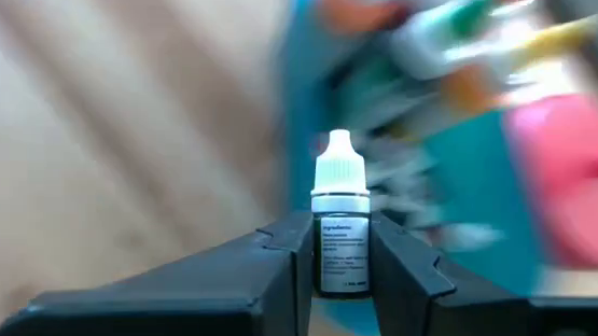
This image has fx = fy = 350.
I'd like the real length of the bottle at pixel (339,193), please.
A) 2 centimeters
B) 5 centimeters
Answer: B
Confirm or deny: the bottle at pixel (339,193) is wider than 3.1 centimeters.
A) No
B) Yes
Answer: A
